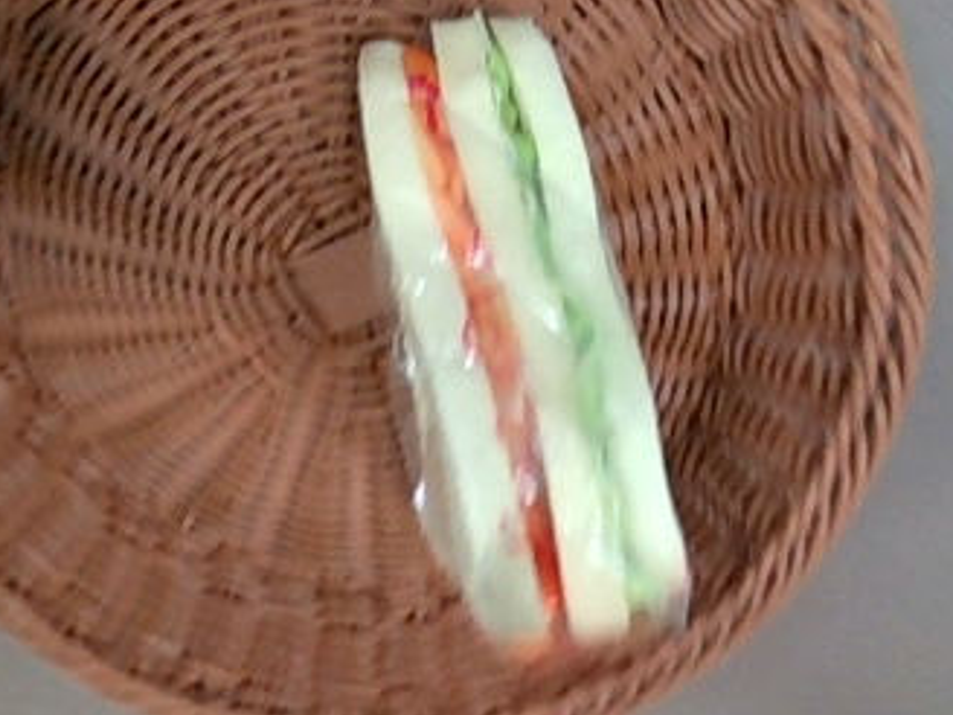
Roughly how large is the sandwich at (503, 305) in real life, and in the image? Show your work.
Actual size ≈ 15.1 cm
Opposite edges: (441, 20), (576, 642)
Size in the image = √((576 - 441)² + (642 - 20)²) = 636 px
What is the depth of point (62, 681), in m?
0.42
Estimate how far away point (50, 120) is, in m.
0.31
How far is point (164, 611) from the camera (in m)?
0.36
